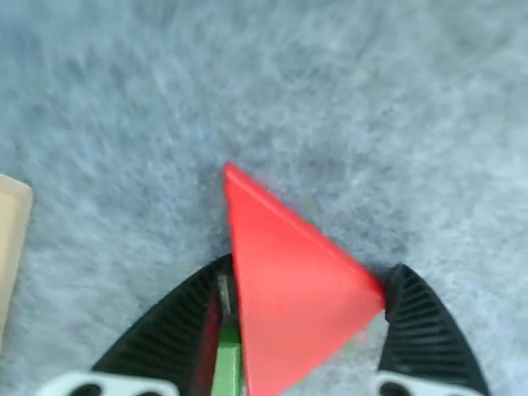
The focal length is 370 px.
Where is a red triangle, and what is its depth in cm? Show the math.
Position in the image: (307, 296)
Edges: (238, 281), (362, 268)
Size in the image = sqrt((362 - 238)^2 + (281 - 268)^2) = 125 px
True size: about 3.6 cm
Distance from the camera = focal length * true size / size in the image = 370 * 3.6 / 125 = 10.7 cm
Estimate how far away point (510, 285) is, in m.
0.12
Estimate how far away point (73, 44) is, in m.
0.09
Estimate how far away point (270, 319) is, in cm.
11.2
